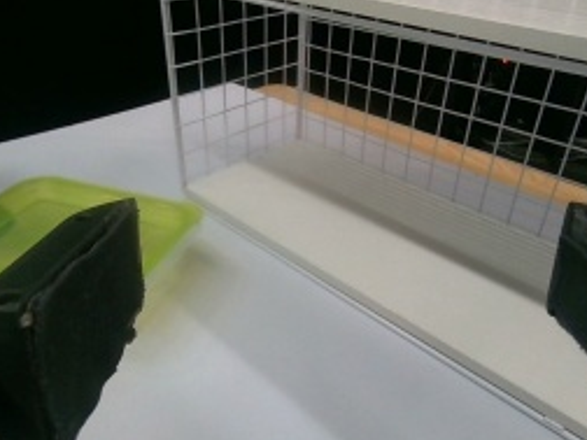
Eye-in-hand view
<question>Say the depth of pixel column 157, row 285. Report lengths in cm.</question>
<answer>36.8</answer>
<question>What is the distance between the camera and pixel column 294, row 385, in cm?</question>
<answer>29.9</answer>
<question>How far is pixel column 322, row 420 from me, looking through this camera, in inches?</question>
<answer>11.0</answer>
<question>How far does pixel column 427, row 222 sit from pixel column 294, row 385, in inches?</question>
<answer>7.4</answer>
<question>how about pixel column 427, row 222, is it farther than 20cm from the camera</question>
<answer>yes</answer>
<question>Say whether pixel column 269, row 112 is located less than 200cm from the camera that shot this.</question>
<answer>yes</answer>
